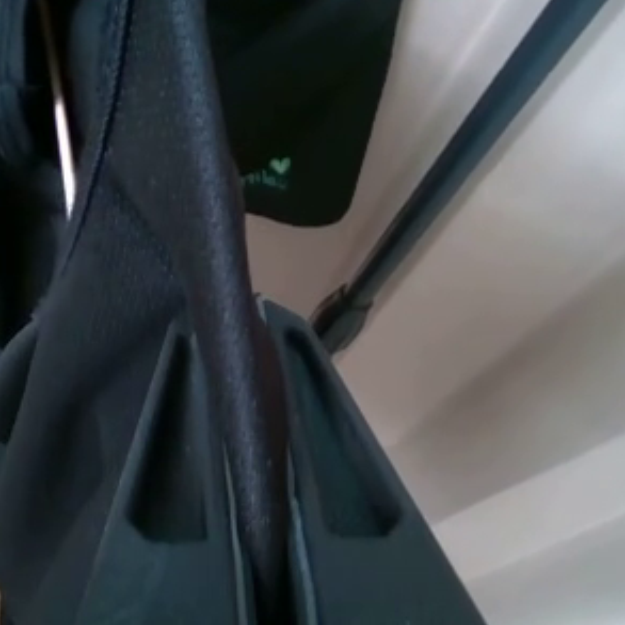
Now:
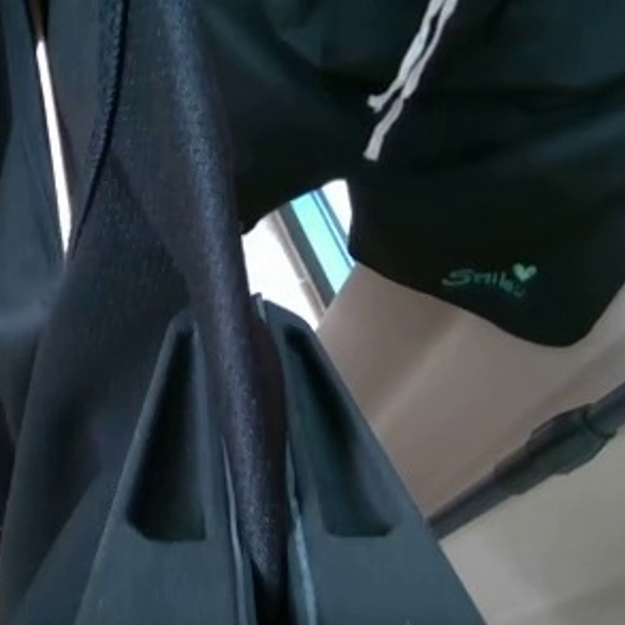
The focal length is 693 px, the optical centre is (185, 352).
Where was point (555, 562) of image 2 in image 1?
[379, 413]
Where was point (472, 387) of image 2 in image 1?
[272, 279]
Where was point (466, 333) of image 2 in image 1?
[253, 232]
